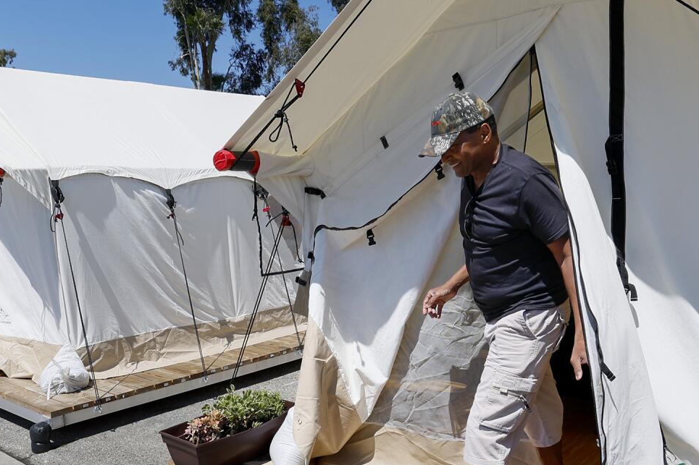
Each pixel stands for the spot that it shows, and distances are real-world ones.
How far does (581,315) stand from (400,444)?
1.67m

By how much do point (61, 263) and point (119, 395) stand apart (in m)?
1.28

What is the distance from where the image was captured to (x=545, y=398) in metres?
3.34

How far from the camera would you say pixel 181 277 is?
23.6 feet

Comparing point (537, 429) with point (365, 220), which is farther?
point (365, 220)

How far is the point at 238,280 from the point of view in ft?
25.6

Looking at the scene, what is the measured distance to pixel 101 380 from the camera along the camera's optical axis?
643cm

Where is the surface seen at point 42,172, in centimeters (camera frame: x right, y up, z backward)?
(-266, 51, -627)

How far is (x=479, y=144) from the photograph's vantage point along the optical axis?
2.97 m

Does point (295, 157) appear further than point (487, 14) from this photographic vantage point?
Yes

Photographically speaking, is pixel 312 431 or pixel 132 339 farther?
pixel 132 339

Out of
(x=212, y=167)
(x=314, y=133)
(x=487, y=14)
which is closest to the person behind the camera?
(x=487, y=14)

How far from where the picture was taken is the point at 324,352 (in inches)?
160

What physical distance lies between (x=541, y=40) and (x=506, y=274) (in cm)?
113

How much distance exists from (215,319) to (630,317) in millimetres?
5448

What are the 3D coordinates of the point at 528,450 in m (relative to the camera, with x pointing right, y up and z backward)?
(0.91, -1.12, -3.55)

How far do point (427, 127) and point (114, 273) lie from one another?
402 centimetres

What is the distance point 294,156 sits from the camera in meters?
4.33

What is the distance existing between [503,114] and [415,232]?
0.76m

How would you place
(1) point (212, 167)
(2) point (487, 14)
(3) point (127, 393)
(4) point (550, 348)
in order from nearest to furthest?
(4) point (550, 348)
(2) point (487, 14)
(3) point (127, 393)
(1) point (212, 167)

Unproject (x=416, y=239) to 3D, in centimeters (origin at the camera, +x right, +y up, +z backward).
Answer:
(36, -4, -379)

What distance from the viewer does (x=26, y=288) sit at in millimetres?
6727

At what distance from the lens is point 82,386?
6115 millimetres
